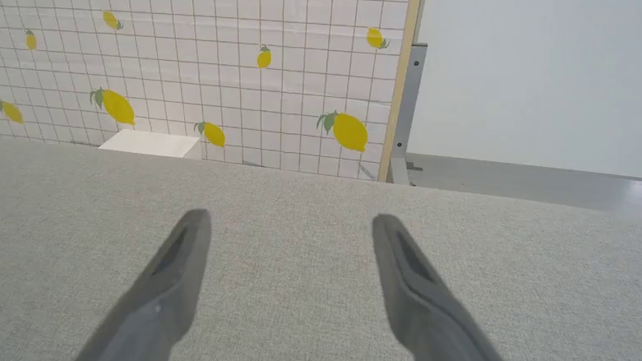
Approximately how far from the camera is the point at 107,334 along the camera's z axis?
0.220 feet

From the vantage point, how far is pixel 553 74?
3.373 ft

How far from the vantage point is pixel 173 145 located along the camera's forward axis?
973mm

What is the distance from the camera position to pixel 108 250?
1.043 feet

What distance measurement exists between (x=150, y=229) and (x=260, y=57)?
63.1 cm

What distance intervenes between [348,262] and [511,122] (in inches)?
36.29

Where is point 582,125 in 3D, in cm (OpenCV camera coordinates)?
(65.6, -13.8, 108.5)

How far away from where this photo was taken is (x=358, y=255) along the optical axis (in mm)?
347

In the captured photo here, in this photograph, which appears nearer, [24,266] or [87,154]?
[24,266]

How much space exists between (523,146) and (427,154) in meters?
0.239

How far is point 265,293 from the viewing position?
29.8 centimetres

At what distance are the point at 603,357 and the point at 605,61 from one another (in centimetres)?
94.5

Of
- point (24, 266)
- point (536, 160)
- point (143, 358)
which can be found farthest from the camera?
point (536, 160)

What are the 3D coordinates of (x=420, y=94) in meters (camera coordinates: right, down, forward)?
(0.257, -0.224, 1.088)

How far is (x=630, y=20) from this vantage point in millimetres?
951

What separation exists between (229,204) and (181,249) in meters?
0.308

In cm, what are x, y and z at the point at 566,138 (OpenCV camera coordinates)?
(63.1, -10.8, 110.8)

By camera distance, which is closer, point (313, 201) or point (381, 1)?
point (313, 201)

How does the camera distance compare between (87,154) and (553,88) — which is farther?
(553,88)

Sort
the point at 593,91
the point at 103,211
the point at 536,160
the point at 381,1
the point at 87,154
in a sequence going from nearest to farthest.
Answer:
the point at 103,211, the point at 87,154, the point at 381,1, the point at 593,91, the point at 536,160

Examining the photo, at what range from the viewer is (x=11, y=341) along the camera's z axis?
9.44 inches

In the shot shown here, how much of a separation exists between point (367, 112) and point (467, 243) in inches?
23.34

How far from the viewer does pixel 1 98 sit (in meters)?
1.028
